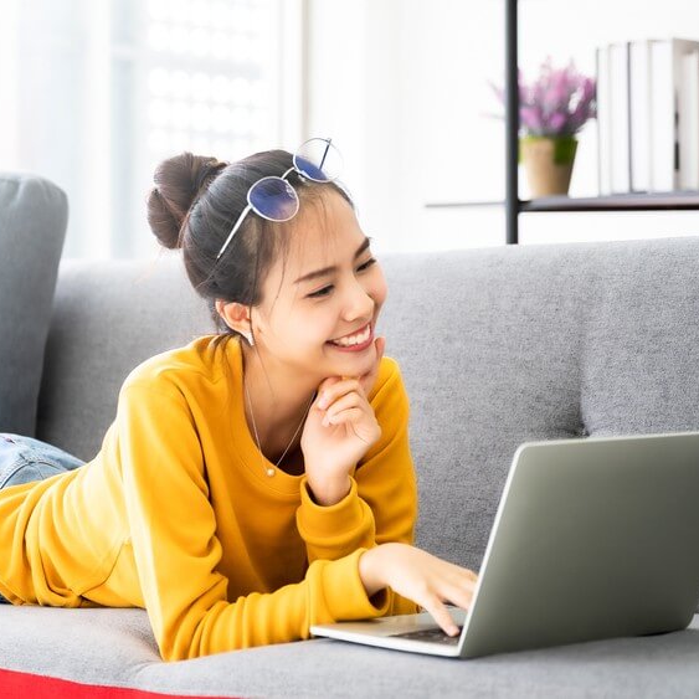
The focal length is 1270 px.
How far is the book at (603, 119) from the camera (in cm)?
262.3
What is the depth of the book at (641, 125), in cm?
254.5
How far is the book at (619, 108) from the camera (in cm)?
258.8
